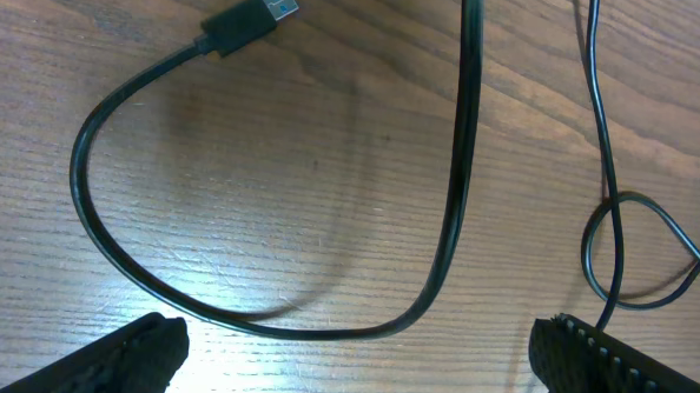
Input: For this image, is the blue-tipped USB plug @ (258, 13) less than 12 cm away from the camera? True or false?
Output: false
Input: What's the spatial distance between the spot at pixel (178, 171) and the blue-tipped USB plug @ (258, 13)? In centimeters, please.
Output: Straight line: 7.4 cm.
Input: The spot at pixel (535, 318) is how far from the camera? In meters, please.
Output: Estimated at 0.234 m.
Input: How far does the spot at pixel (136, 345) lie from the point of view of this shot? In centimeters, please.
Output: Estimated at 8.2 cm.
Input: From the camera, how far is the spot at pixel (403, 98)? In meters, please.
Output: Estimated at 0.192 m.
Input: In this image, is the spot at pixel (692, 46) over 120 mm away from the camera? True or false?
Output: true
